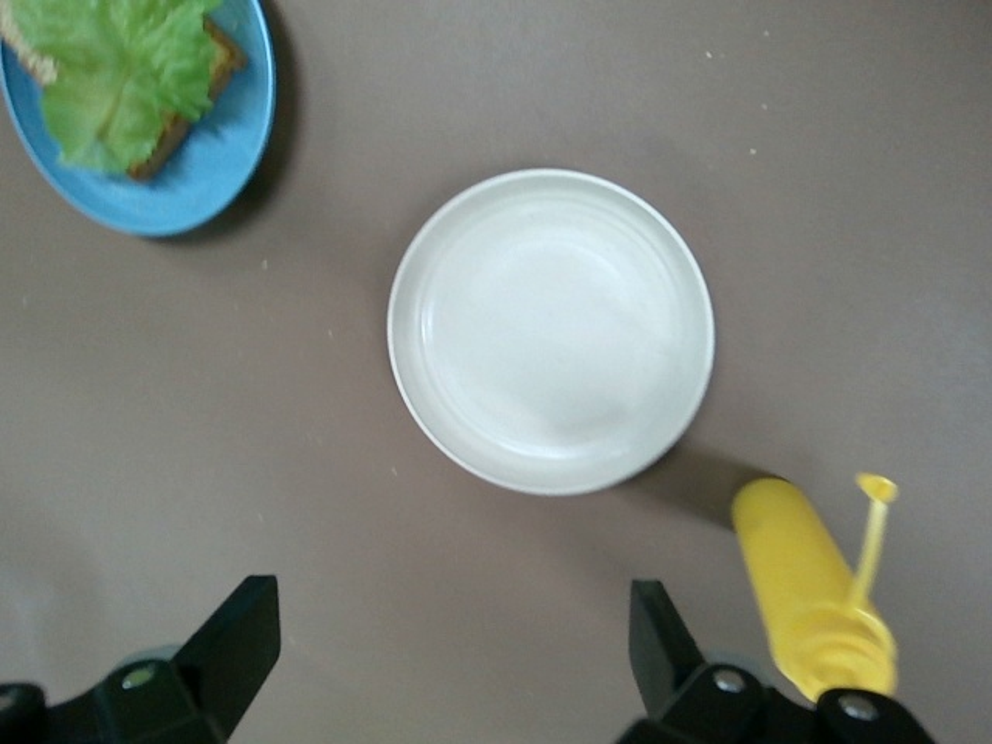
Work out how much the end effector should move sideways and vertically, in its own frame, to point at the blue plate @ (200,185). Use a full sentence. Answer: The in-plane displacement from the gripper axis to the blue plate @ (200,185) amounts to 18.5 cm left and 15.7 cm up.
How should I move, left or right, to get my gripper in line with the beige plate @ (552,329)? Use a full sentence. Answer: In this image, the beige plate @ (552,329) sits on the gripper's right.
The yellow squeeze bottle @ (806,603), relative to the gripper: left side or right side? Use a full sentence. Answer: The lateral correction needed for the yellow squeeze bottle @ (806,603) is to the right.
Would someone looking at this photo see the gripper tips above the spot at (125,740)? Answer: Yes.
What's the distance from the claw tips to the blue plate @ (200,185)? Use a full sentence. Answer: Measured from the fingertips, the blue plate @ (200,185) is 35.0 cm away.
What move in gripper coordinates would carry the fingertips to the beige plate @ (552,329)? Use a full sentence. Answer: The fingertips will meet the beige plate @ (552,329) after a gripper-frame move of 4.6 cm right, 6.3 cm up and 22.5 cm forward.
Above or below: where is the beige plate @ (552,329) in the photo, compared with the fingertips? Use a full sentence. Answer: In the photo, the beige plate @ (552,329) is above the fingertips.
